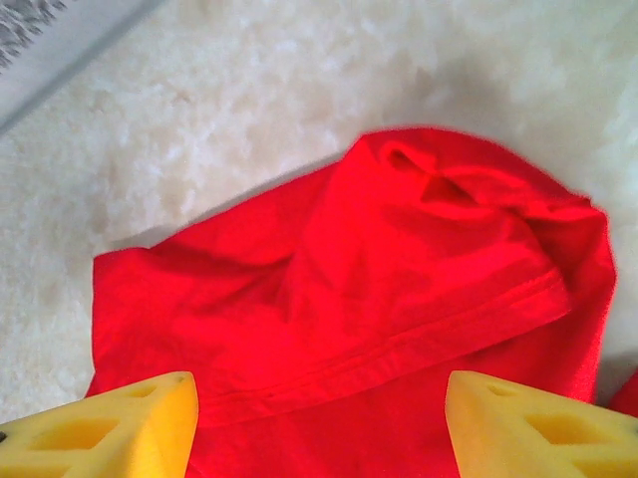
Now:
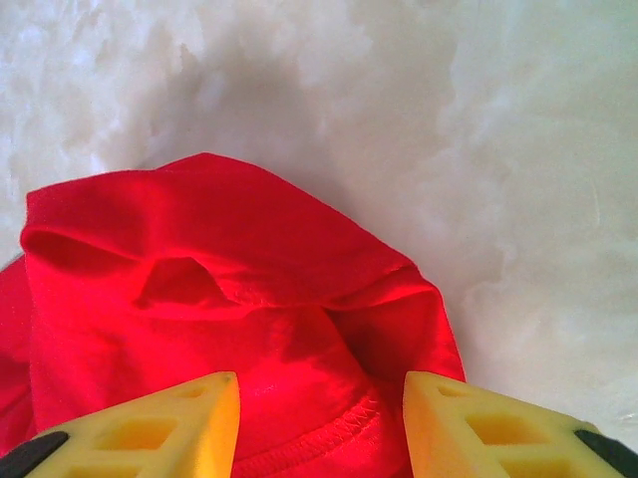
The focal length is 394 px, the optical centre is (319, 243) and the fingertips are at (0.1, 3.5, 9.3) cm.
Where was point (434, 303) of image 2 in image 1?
[598, 228]
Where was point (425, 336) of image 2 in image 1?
[586, 254]
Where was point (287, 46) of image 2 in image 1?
[502, 76]
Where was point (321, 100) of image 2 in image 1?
[522, 112]
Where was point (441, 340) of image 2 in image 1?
[599, 259]
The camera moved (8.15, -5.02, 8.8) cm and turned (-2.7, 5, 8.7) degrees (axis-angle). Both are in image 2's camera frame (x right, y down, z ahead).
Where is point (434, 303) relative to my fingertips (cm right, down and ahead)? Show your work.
Same point in image 1: (598, 228)
Lens distortion: small
Without the rotation = (598, 228) rotated by (2.7, -5, -8.7) degrees = (544, 173)
Parallax in y = 173 - 303 = -130 px
Pixels from centre = 173 - 243 = -70 px
Depth = (focal length × move down - pixels from centre × move ahead) / parallax = (394 × (-5.02) - (-70) × 8.8) / (-130) = (-1977.88 - (-616)) / (-130) = -1361.88 / (-130) = 10.5 cm
Right of the camera = (x - centre x) × depth / focal length = (434 - 319) × 10.5 / 394 = 3.1 cm
Down from the camera = (y - centre y) × depth / focal length = (303 - 243) × 10.5 / 394 = 1.6 cm
From the fingertips = (right, down, depth) - fingertips = (3.1, 1.6, 10.5) - (0.1, 3.5, 9.3) = (3.0, -1.9, 1.2) cm
Between the fingers? no
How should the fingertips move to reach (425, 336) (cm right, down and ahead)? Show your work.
Same point in image 1: (586, 254)
Lens distortion: small
Without the rotation = (586, 254) rotated by (2.7, -5, -8.7) degrees = (536, 199)
Parallax in y = 199 - 336 = -137 px
Pixels from centre = 199 - 243 = -44 px
Depth = (focal length × move down - pixels from centre × move ahead) / parallax = (394 × (-5.02) - (-44) × 8.8) / (-137) = (-1977.88 - (-387.2)) / (-137) = -1590.68 / (-137) = 11.6 cm
Right of the camera = (x - centre x) × depth / focal length = (425 - 319) × 11.6 / 394 = 3.1 cm
Down from the camera = (y - centre y) × depth / focal length = (336 - 243) × 11.6 / 394 = 2.7 cm
From the fingertips = (right, down, depth) - fingertips = (3.1, 2.7, 11.6) - (0.1, 3.5, 9.3) = (3.0, -0.8, 2.3) cm
Between the fingers? no
